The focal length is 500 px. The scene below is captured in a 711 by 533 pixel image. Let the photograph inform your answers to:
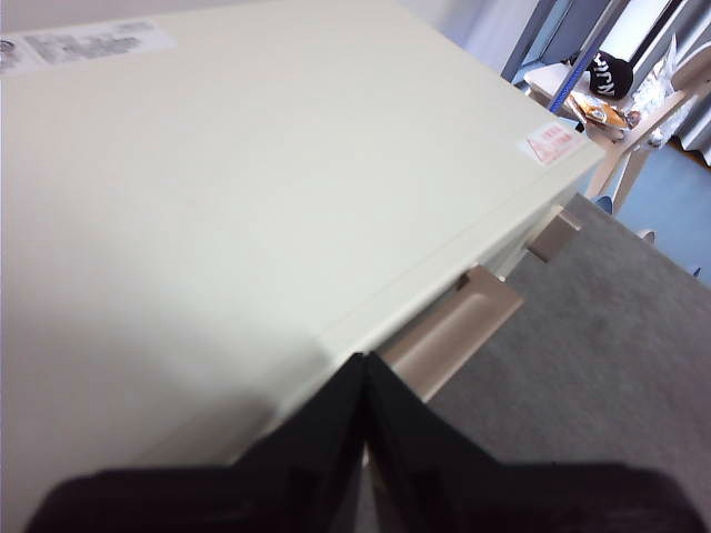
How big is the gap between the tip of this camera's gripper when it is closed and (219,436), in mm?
46

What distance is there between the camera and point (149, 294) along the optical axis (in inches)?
6.38

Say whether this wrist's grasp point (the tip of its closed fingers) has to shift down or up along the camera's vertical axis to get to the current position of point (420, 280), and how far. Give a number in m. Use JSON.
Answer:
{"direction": "up", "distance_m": 0.025}

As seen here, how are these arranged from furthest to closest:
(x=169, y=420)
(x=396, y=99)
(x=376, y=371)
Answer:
1. (x=396, y=99)
2. (x=169, y=420)
3. (x=376, y=371)

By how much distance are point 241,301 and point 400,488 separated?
10.4 centimetres

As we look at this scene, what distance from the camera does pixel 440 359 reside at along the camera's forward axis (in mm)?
188

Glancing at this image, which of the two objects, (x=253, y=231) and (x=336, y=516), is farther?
(x=253, y=231)

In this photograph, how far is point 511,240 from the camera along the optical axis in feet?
0.858

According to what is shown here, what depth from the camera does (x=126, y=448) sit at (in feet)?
0.432

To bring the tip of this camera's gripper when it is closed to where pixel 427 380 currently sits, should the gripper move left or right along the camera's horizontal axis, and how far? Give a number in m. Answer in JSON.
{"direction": "right", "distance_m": 0.022}

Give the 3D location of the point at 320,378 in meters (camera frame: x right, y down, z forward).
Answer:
(-0.014, 0.035, 0.157)

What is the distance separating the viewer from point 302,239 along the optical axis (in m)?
0.193

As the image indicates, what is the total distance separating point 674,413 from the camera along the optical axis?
1.547 ft

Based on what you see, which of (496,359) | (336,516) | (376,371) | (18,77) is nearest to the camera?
(336,516)

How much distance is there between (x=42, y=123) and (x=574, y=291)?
1.630 ft

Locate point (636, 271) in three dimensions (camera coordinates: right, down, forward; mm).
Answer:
(320, 5, 596)

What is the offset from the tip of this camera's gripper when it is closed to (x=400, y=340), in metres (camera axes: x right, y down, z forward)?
(0.014, -0.001, 0.076)

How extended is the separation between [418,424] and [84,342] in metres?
0.107

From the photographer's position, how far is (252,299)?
0.170 m

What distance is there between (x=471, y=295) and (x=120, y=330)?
13.0 centimetres

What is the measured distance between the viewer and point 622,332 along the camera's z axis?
52.1cm

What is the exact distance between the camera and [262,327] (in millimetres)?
164

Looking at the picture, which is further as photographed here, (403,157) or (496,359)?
(496,359)

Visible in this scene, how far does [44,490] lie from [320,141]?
172mm

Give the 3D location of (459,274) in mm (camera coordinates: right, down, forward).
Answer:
(39, 3, 207)

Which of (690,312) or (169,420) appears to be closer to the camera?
(169,420)

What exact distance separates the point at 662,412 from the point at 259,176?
0.445 m
